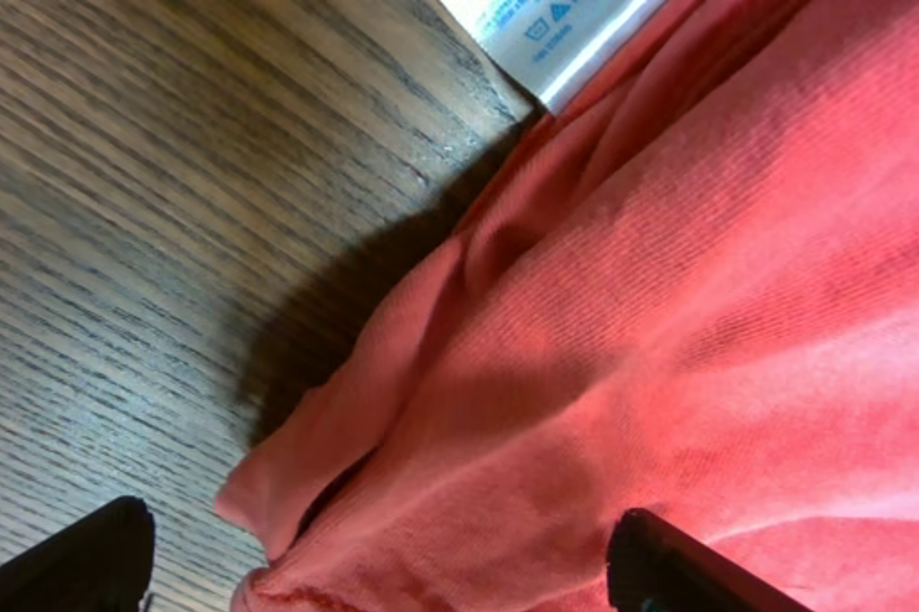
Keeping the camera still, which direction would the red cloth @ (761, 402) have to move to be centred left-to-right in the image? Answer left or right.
Left

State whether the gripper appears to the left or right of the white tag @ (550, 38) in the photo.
Left

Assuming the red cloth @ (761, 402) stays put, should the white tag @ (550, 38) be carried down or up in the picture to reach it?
Down

